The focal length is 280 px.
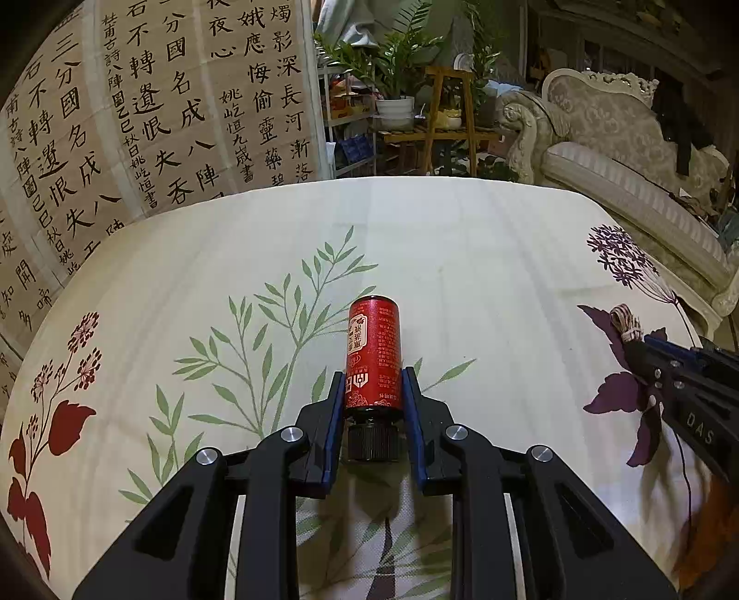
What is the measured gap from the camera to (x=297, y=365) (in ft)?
0.482

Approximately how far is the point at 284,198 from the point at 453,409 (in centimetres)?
26.8

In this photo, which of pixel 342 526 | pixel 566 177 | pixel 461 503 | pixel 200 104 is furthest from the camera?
pixel 566 177

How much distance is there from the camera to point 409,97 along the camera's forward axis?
88.2cm

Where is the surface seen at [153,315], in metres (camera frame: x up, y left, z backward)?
(-0.004, 0.175, -0.177)

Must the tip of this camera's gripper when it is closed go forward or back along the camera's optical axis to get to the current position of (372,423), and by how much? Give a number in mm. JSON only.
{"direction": "back", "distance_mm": 30}

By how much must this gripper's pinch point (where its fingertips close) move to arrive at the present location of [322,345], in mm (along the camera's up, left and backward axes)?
(15, 28, -25)

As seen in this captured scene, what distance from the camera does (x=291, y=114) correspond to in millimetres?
701

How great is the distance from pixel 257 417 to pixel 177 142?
2.534ft

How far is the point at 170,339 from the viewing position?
0.160 metres

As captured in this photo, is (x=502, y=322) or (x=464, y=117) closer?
(x=502, y=322)

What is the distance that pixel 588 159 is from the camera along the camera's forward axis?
0.954 meters

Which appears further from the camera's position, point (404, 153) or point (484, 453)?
point (404, 153)

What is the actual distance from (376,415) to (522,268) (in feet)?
0.519

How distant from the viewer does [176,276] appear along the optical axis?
207mm

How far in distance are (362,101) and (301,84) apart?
484mm

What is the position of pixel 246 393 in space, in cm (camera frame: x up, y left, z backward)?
(-4.4, 6.7, -13.5)

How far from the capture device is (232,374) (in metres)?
0.143

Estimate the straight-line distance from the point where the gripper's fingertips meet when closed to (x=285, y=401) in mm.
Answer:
45

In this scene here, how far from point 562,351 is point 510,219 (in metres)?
0.148

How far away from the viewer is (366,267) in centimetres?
19.8

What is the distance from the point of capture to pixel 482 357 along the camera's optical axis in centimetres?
14.4

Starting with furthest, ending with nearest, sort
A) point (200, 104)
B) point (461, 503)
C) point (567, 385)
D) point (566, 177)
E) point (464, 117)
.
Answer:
point (566, 177) > point (464, 117) > point (200, 104) > point (567, 385) > point (461, 503)

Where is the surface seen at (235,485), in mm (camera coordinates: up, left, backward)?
(-51, 39, -63)

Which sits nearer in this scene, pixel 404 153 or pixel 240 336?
pixel 240 336

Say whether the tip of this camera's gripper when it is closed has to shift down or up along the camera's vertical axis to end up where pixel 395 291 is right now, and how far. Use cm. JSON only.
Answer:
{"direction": "up", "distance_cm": 4.7}

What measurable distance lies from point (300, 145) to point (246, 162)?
7.71 inches
